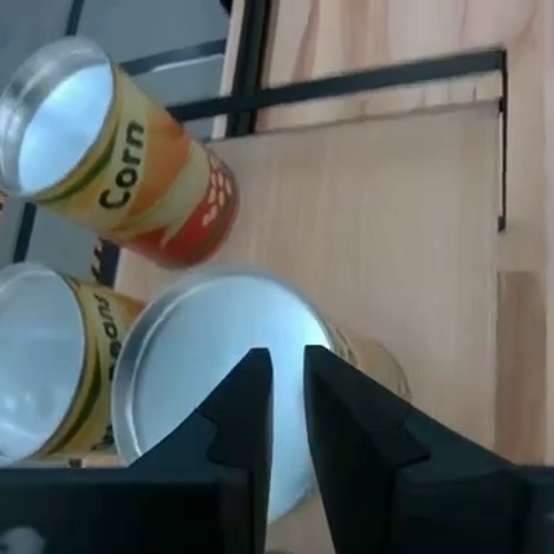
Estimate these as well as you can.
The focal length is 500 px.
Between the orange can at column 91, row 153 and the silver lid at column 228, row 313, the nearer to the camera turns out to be the silver lid.
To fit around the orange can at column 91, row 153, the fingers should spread 5.8 centimetres.
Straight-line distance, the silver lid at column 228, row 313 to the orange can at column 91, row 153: 8.5 centimetres.
